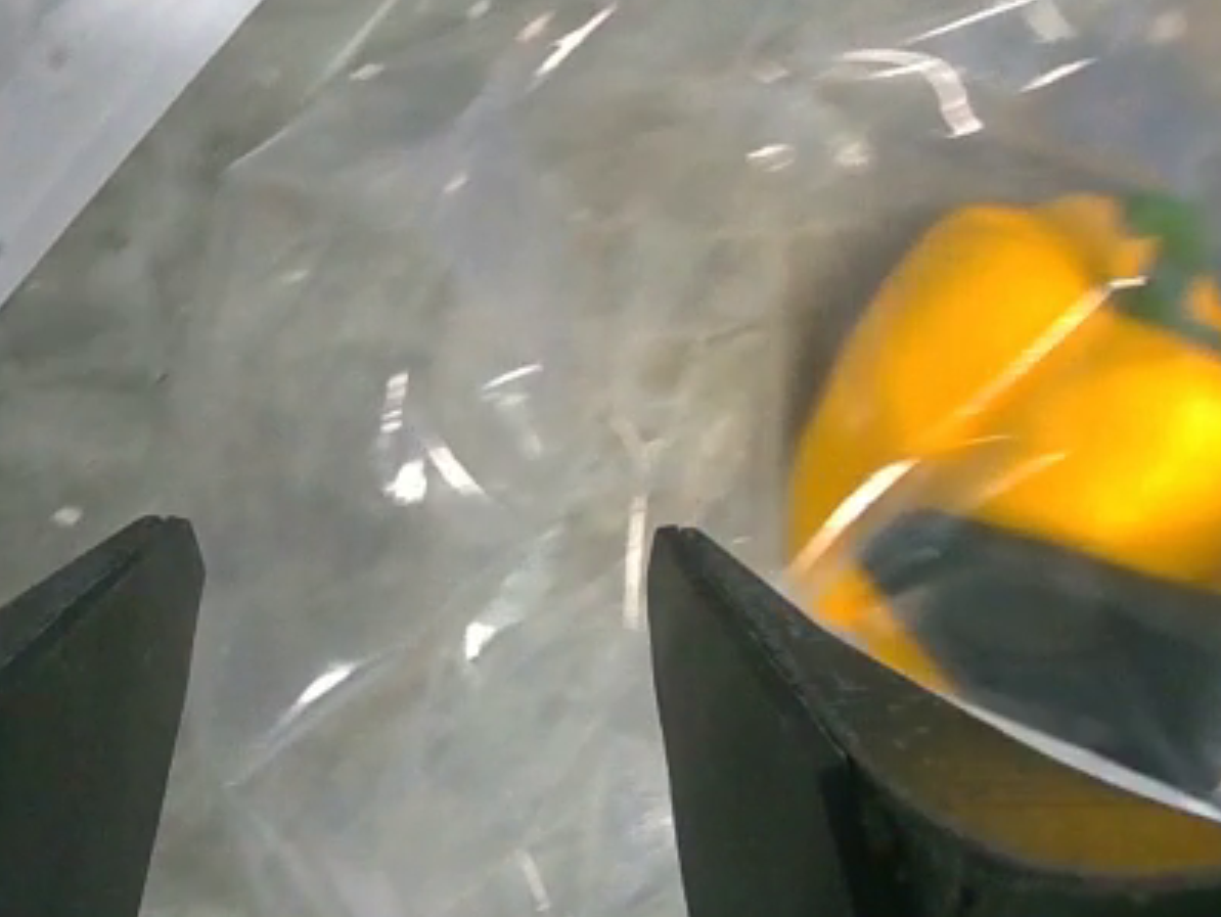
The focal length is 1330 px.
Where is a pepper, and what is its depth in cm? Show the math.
Pixel: (1056, 397)
Edges: (882, 293), (1168, 579)
Span in the image = sqrt((1168 - 882)**2 + (579 - 293)**2) = 404 px
True span ~ 5.7 cm
Distance from the camera = focal length * true span / span in the image = 1330 * 5.7 / 404 = 18.8 cm
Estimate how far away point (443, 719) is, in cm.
24.6
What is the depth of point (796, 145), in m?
0.213
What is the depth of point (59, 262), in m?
0.165
